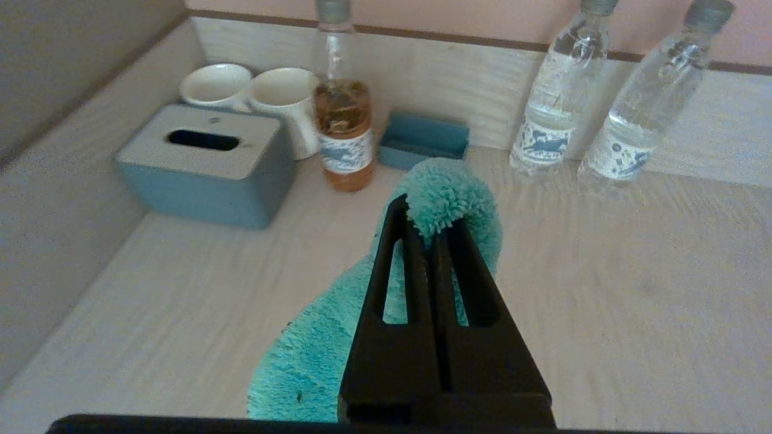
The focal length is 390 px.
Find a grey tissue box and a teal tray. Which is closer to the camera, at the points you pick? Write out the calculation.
Grey tissue box: pixel (204, 163), depth ≈ 41.5 cm
Teal tray: pixel (421, 141), depth ≈ 52.6 cm
Compare the depths: 41.5 < 52.6
Answer: grey tissue box
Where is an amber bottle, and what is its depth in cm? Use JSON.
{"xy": [344, 127], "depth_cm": 43.0}
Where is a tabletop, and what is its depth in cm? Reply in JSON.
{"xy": [634, 289], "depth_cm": 41.4}
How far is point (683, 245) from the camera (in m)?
0.45
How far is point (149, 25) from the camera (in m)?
0.45
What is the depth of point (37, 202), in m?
0.35
